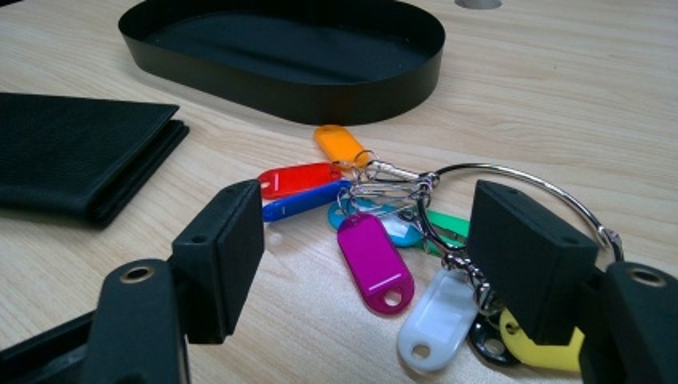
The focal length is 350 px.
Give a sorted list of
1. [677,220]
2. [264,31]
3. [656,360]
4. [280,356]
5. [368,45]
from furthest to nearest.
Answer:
[264,31], [368,45], [677,220], [280,356], [656,360]

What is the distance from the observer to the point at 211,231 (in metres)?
0.071

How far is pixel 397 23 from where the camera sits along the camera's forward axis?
0.303 meters

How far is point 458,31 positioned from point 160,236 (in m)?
0.307

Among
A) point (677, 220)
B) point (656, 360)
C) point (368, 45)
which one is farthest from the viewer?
point (368, 45)

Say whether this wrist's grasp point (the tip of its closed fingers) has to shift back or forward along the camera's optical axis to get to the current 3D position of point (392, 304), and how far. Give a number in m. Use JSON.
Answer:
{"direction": "forward", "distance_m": 0.025}

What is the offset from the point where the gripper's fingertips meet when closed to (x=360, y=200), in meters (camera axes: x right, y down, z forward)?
(0.002, -0.002, 0.056)

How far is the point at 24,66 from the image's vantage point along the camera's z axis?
0.316m

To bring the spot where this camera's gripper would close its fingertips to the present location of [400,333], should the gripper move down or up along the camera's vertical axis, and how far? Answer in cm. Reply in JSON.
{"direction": "down", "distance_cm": 4.5}

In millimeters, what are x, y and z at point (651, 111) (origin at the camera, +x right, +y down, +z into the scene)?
(202, -52, 222)

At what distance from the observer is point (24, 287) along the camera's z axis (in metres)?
0.152

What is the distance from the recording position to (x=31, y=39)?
0.363m

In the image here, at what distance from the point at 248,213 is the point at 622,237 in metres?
0.166

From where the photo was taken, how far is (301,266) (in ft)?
0.501

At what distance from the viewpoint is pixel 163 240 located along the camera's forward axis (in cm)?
16.7

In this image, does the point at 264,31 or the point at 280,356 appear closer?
the point at 280,356

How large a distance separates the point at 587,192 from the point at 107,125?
27.8cm

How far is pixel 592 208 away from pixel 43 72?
0.423m

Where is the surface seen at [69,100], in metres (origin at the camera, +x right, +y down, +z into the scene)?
(-0.191, -0.065, 0.245)

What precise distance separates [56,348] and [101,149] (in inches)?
6.83

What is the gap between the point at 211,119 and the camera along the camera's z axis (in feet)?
0.784

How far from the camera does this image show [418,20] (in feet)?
0.932

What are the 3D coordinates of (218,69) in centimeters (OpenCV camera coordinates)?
(-8.3, -8.4, 23.8)

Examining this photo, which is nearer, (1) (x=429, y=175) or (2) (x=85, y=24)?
(1) (x=429, y=175)

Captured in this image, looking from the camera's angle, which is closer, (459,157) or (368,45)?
(459,157)

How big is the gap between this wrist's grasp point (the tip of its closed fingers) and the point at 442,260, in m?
0.044

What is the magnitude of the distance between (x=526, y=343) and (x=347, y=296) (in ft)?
0.214
